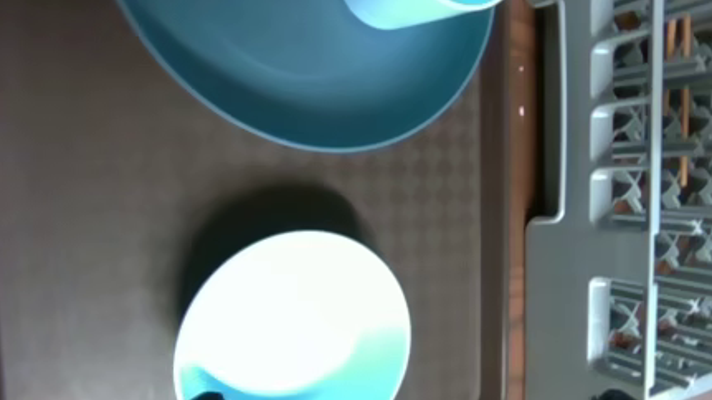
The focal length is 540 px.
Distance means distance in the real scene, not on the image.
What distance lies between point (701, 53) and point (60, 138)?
47.9cm

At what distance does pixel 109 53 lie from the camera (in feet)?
0.873

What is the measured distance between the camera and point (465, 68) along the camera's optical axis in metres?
0.298

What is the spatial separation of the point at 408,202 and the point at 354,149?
0.088m

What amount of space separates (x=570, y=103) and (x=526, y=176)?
2.45 inches

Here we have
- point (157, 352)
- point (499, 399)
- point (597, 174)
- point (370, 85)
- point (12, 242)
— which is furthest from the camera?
point (499, 399)

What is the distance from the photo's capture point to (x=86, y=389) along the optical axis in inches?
10.41

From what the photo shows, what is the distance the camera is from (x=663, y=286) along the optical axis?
1.361 ft

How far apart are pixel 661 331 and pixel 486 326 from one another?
20.6 centimetres

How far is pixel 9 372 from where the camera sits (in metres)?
0.250

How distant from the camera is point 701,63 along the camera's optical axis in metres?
0.324

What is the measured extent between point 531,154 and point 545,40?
0.080m

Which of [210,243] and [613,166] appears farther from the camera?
[613,166]

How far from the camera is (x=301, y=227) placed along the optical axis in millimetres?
310

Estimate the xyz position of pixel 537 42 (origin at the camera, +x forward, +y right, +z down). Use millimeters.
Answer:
(382, 131, -114)

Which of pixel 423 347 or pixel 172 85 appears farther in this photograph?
pixel 423 347

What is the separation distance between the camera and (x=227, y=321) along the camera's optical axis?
287mm

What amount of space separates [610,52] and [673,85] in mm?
133

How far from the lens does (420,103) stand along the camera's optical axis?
0.295 metres

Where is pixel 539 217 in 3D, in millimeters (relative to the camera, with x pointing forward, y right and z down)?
(376, 132, 12)

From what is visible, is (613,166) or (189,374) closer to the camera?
(189,374)

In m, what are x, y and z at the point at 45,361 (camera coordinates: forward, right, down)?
(0.257, -0.143, 0.075)

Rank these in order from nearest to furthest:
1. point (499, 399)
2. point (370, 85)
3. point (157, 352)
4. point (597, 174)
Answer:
point (157, 352) → point (370, 85) → point (597, 174) → point (499, 399)
